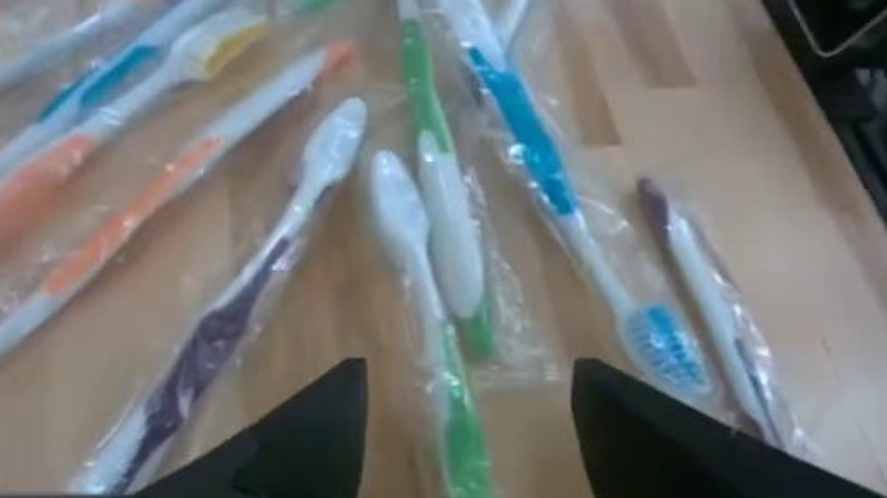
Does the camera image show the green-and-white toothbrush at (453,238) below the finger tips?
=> No.
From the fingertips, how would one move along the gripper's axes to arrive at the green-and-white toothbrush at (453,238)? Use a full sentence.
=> The three-part move needed to put the fingertips on the green-and-white toothbrush at (453,238) is 3 mm to the left, 12 mm up and 61 mm forward.
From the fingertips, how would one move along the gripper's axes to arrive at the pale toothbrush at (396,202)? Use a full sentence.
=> The three-part move needed to put the fingertips on the pale toothbrush at (396,202) is 19 mm to the left, 23 mm up and 59 mm forward.
